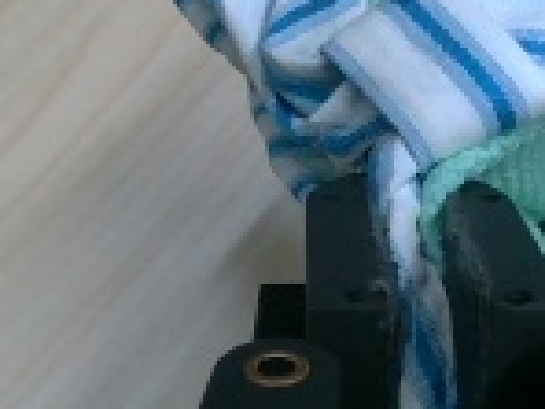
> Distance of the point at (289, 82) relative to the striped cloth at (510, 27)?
3.0 cm or so.
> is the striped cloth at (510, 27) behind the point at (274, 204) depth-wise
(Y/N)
N
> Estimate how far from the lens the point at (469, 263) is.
The point at (469, 263) sits about 8.3 cm away.
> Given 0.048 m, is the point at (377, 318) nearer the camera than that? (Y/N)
N
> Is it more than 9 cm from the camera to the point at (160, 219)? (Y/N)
Y
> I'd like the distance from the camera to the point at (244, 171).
Around 21.6 cm.
